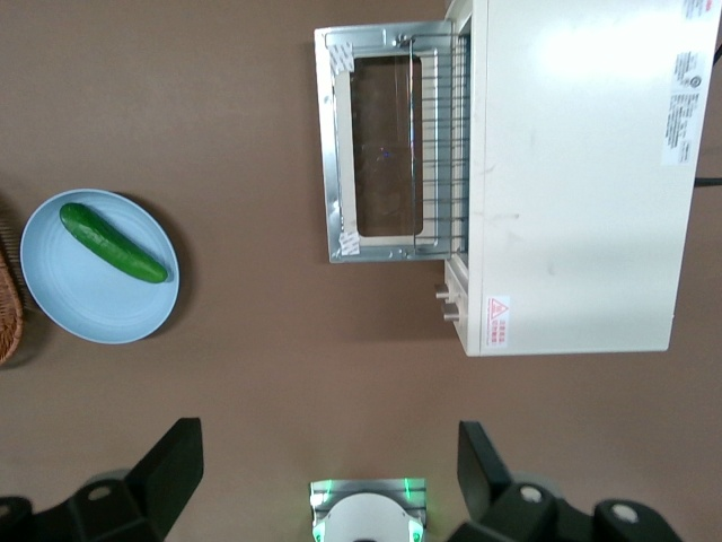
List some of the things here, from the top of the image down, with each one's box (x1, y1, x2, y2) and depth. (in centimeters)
- white toaster oven: [315, 0, 722, 356], 38.2 cm
- light blue plate: [20, 190, 179, 344], 64.4 cm
- green cucumber: [60, 202, 168, 283], 58.3 cm
- brown wicker basket: [0, 250, 23, 365], 63.3 cm

